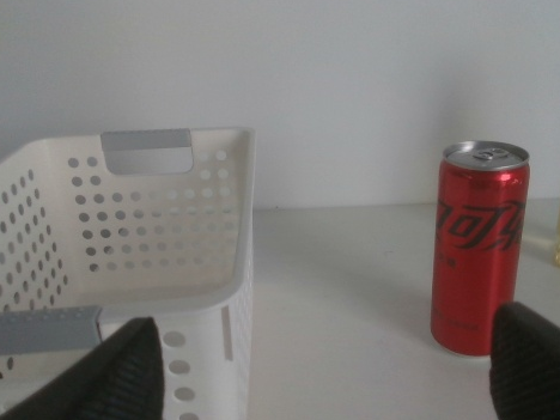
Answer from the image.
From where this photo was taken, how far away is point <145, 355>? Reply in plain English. Seen from the camera, point <145, 355> lies at a depth of 4.2in.
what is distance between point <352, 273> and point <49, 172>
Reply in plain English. A string stretched from point <352, 273> to point <49, 172> would measure 10.8in.
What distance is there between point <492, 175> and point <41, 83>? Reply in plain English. A straight line from point <492, 175> to point <41, 83> would be 18.8in long.
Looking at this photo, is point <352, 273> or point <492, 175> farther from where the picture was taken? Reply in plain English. Ranking point <352, 273> and point <492, 175> by depth, the farther comes out as point <352, 273>.
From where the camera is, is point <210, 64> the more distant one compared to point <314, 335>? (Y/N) Y
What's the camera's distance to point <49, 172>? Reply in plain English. Along the camera's viewing axis, point <49, 172> is 18.1in out.
